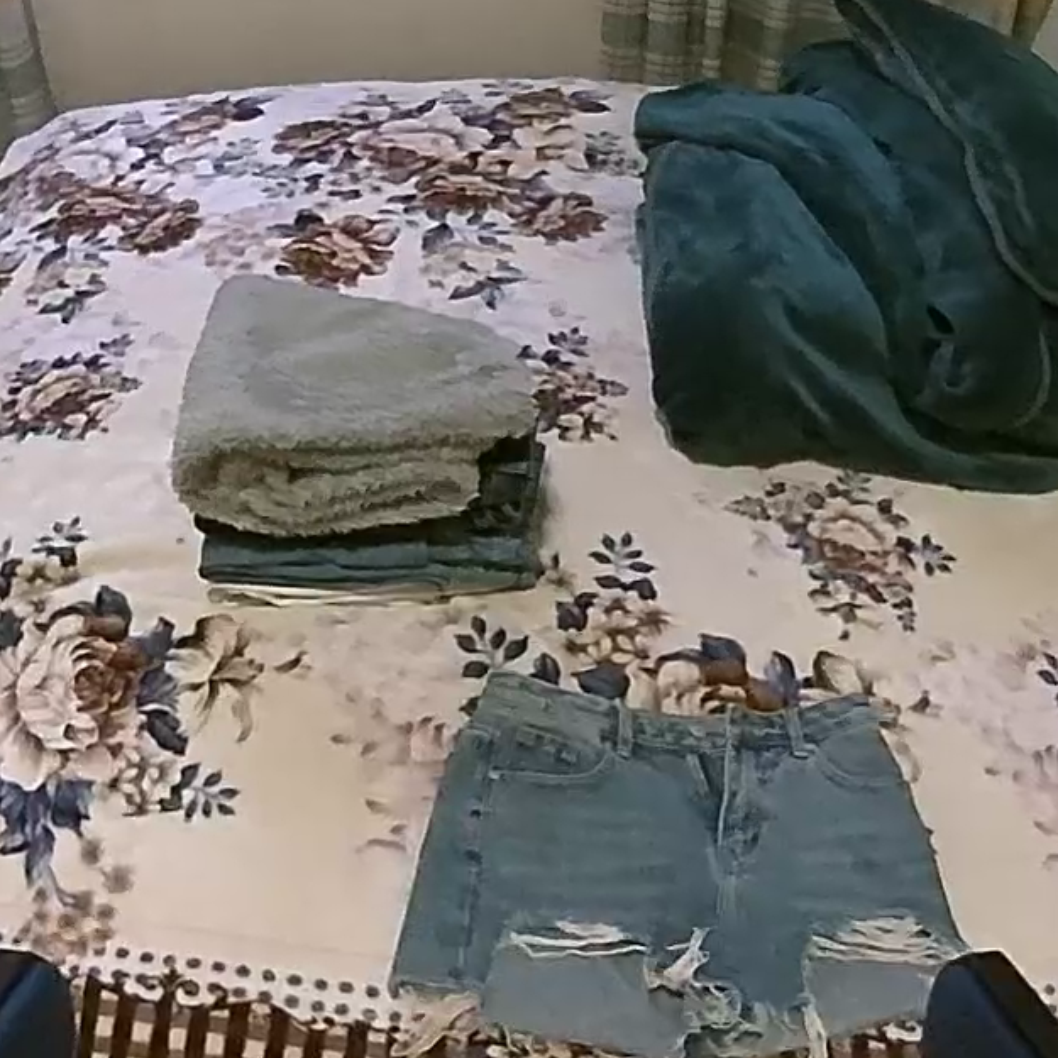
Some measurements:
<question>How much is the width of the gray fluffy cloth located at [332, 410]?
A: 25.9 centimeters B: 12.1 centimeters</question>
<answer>A: 25.9 centimeters</answer>
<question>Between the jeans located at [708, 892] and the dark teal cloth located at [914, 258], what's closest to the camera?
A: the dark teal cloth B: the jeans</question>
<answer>B: the jeans</answer>
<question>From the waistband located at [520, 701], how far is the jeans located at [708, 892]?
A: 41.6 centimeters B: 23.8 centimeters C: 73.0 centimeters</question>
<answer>B: 23.8 centimeters</answer>
